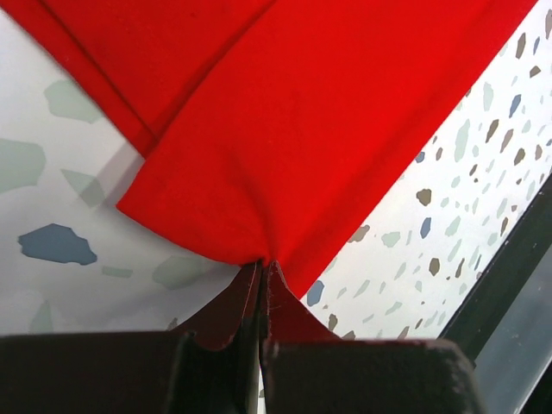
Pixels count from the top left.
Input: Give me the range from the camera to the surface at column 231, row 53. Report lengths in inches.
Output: 4.5 in
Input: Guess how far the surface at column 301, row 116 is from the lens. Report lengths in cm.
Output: 13.9 cm
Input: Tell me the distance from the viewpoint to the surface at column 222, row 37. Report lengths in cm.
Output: 11.2 cm
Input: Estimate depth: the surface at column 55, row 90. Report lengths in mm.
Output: 91 mm
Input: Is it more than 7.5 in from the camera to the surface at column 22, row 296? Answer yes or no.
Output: no
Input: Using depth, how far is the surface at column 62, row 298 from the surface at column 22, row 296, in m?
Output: 0.011 m
